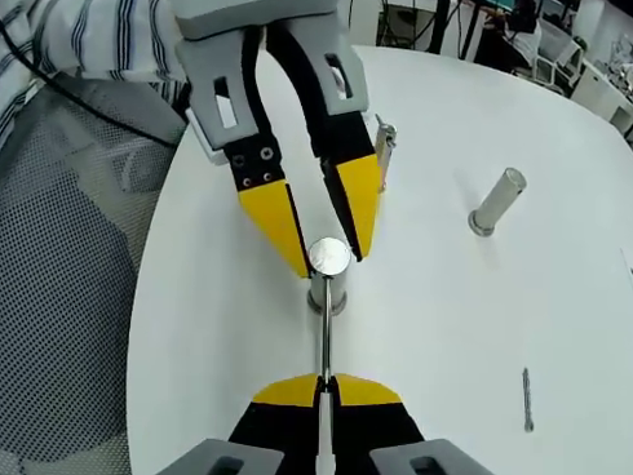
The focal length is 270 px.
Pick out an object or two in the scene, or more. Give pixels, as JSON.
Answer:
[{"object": "cotter pin", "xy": [323, 328]}]

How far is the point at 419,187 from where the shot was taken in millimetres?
231

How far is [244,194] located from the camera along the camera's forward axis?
0.112 m

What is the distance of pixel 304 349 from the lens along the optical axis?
6.48 inches

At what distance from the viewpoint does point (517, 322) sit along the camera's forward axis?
16.6 centimetres

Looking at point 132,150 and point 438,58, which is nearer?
point 132,150

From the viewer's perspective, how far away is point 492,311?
0.563 feet

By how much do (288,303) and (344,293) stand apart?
0.125ft

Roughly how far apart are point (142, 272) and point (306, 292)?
0.138 meters

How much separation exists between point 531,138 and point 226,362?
45.8cm

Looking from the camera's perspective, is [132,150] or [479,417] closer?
[479,417]

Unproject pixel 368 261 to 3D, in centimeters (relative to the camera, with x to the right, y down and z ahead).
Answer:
(3.8, 1.7, 19.5)

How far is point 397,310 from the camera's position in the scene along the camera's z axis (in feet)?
0.578

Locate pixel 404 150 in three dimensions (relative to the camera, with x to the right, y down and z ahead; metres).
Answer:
(0.089, -0.089, 0.257)

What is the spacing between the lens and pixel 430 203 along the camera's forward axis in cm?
22.3

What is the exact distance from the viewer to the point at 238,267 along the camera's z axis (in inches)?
7.66

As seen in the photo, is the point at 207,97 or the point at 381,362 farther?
the point at 381,362

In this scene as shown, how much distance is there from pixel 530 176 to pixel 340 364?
30.1cm
